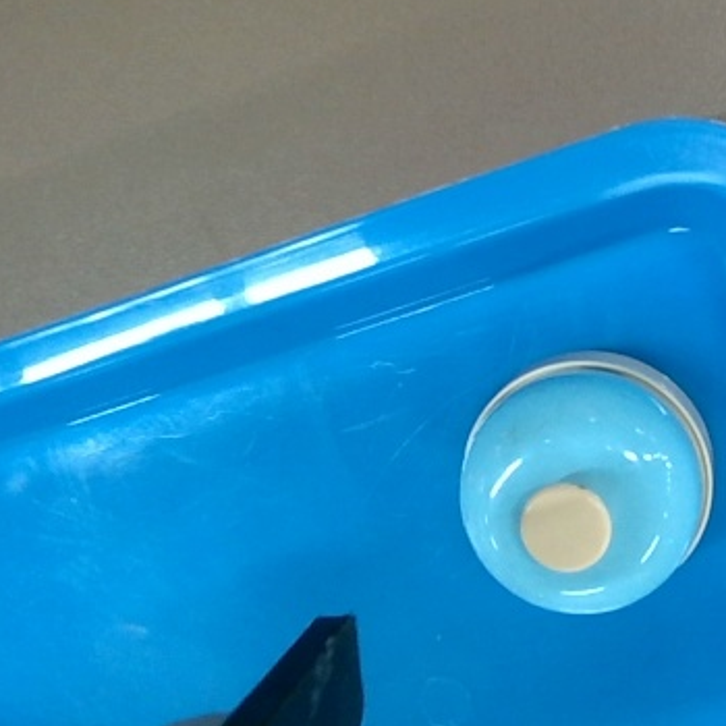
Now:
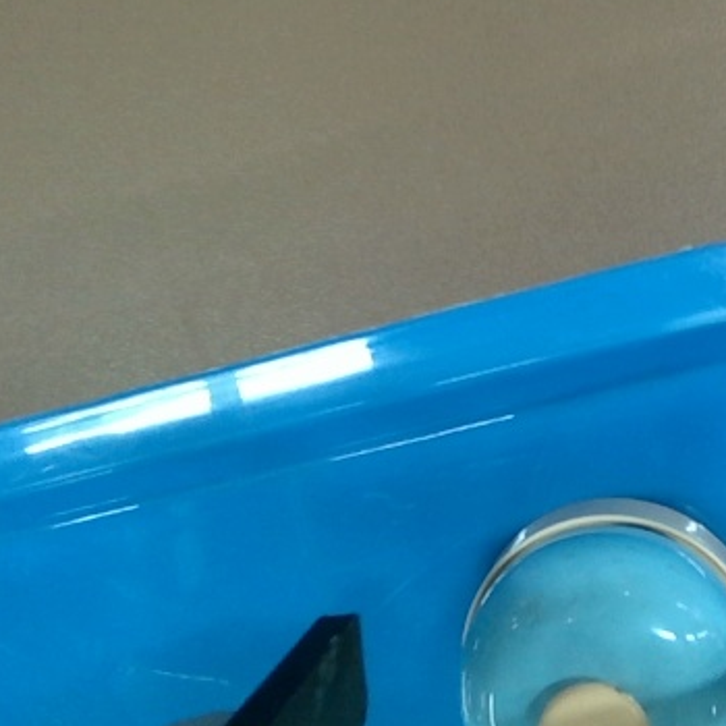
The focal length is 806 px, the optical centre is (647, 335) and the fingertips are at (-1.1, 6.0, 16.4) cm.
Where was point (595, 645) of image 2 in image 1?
[565, 458]
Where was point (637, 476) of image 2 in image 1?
[599, 331]
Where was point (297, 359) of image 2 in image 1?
[298, 248]
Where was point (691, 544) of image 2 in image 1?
[645, 382]
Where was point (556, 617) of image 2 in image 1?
[533, 439]
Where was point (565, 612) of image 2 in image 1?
[539, 436]
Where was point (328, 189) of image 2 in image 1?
[315, 104]
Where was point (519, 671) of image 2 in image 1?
[505, 481]
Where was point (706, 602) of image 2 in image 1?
[660, 428]
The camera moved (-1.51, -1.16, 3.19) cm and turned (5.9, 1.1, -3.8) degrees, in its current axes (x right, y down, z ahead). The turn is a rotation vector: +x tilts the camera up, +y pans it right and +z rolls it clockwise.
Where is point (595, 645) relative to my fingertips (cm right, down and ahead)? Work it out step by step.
In image 1: (565, 458)
Lens distortion: small
Corrected for the turn = (565, 458) rotated by (-5.9, -1.1, 3.8) degrees = (536, 538)
Shift in y = 538 - 645 = -107 px
Pixels from centre = 538 - 335 = 203 px
Depth = (focal length × move down - pixels from centre × move ahead) / shift = (806 × (-1.16) - 203 × 3.19) / (-107) = (-934.96 - 647.57) / (-107) = -1582.53 / (-107) = 14.8 cm
Right of the camera = (x - centre x) × depth / focal length = (595 - 647) × 14.8 / 806 = -1.0 cm
Down from the camera = (y - centre y) × depth / focal length = (645 - 335) × 14.8 / 806 = 5.7 cm
Offset = (right, down, depth) - fingertips = (-1.0, 5.7, 14.8) - (-1.1, 6.0, 16.4) = (0.1, -0.3, -1.6) cm
Between the fingers? yes
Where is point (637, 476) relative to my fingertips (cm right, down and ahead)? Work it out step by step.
In image 1: (599, 331)
Lens distortion: small
Corrected for the turn = (599, 331) rotated by (-5.9, -1.1, 3.8) degrees = (581, 411)
Shift in y = 411 - 476 = -65 px
Pixels from centre = 411 - 335 = 76 px
Depth = (focal length × move down - pixels from centre × move ahead) / shift = (806 × (-1.16) - 76 × 3.19) / (-65) = (-934.96 - 242.44) / (-65) = -1177.4 / (-65) = 18.1 cm
Right of the camera = (x - centre x) × depth / focal length = (637 - 647) × 18.1 / 806 = -0.2 cm
Down from the camera = (y - centre y) × depth / focal length = (476 - 335) × 18.1 / 806 = 3.2 cm
Offset = (right, down, depth) - fingertips = (-0.2, 3.2, 18.1) - (-1.1, 6.0, 16.4) = (0.9, -2.8, 1.7) cm
Between the fingers? no
